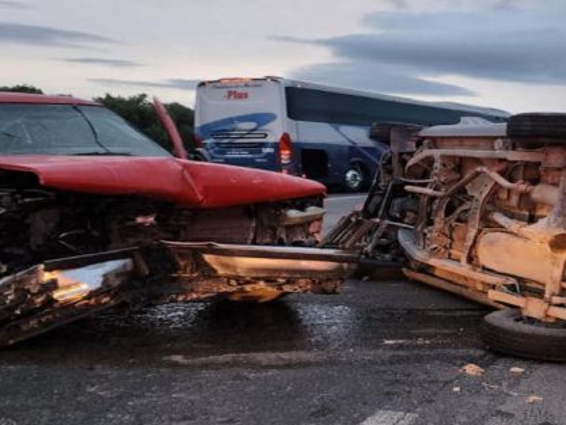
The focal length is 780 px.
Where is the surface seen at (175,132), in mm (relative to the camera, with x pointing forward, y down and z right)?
(6625, -679, -909)

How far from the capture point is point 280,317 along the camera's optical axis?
5.57 m

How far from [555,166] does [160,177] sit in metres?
2.28

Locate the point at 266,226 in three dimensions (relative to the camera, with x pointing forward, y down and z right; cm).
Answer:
(527, 9, -11)

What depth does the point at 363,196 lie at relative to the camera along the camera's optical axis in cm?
1871

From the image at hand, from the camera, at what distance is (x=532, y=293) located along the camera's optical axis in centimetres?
475

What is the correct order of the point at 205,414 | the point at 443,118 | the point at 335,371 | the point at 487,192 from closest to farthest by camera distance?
the point at 205,414 < the point at 335,371 < the point at 487,192 < the point at 443,118

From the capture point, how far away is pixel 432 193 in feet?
19.4

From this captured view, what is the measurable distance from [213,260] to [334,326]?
50.0 inches

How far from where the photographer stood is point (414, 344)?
4887mm

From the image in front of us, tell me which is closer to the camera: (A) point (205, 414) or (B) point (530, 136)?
(A) point (205, 414)

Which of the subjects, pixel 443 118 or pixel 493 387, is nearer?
pixel 493 387

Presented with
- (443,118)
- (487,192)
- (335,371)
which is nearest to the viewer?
(335,371)

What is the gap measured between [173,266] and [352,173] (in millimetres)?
17106

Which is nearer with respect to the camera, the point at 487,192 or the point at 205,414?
the point at 205,414

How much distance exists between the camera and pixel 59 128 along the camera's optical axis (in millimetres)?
5563

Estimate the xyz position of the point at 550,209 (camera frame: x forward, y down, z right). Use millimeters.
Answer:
(4771, -17, 1652)

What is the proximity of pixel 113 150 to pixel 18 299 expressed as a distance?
171 centimetres

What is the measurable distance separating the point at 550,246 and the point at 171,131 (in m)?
3.34

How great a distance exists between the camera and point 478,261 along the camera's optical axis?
5.29 m

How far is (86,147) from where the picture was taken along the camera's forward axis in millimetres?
5366

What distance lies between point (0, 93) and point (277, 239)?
239 centimetres

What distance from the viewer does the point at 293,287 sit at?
488cm
